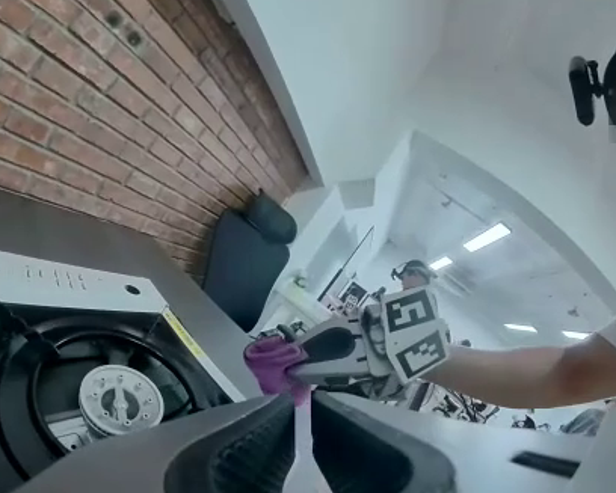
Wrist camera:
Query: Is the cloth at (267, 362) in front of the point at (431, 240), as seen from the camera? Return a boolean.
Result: true
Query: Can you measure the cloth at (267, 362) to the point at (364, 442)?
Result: 21.4 cm
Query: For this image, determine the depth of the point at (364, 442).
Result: 6.0 cm
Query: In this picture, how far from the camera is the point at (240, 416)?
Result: 6.7 cm
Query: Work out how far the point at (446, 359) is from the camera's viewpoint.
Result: 21.9 cm
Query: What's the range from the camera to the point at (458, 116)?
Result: 138.1 cm
